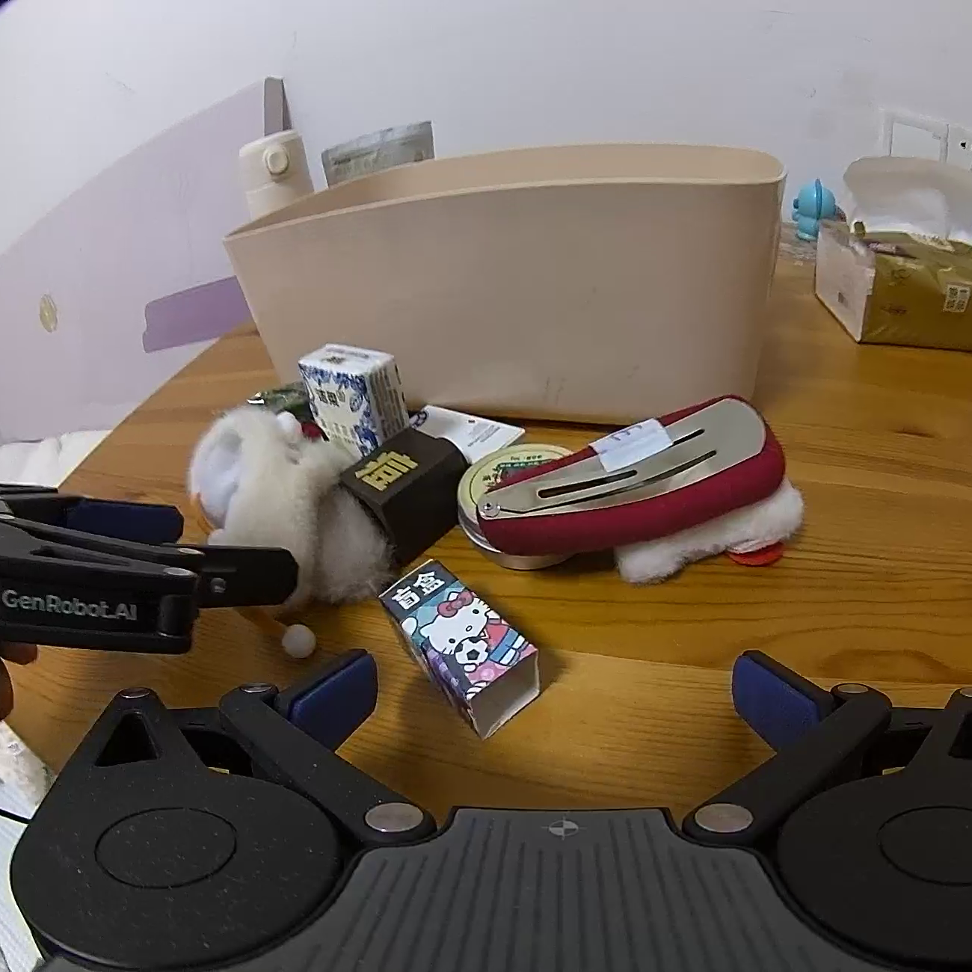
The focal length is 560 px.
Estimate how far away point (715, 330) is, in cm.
20.9
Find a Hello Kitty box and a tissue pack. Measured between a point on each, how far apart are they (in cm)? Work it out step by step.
Hello Kitty box: at (466, 642), depth ≈ 15.5 cm
Tissue pack: at (920, 292), depth ≈ 28.5 cm
Difference across the image ≈ 32.0 cm
Depth difference = 28.5 - 15.5 = 13.0 cm
Distance = √(difference across the image² + depth difference²) = √(32.0² + 13.0²) = 34.5 cm
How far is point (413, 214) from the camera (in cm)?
19.4
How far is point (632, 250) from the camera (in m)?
0.189
